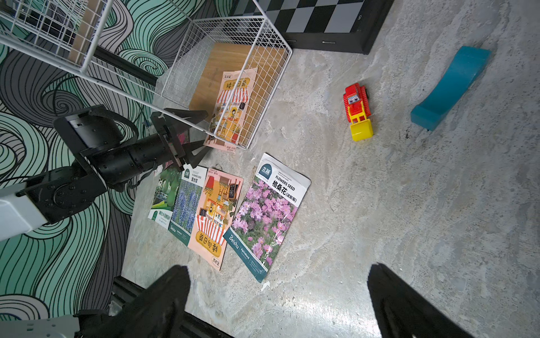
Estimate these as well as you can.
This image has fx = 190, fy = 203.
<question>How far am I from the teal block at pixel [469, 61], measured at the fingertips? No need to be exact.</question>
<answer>10 inches</answer>
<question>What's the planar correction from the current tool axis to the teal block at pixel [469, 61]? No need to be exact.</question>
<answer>Right: 8 inches and up: 4 inches</answer>
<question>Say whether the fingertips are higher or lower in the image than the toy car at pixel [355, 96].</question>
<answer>Lower</answer>
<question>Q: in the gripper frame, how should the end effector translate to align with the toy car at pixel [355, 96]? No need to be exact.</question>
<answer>Right: 4 inches and up: 2 inches</answer>
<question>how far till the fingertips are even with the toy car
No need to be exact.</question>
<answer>8 inches</answer>
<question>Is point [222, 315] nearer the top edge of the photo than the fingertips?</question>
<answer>No</answer>
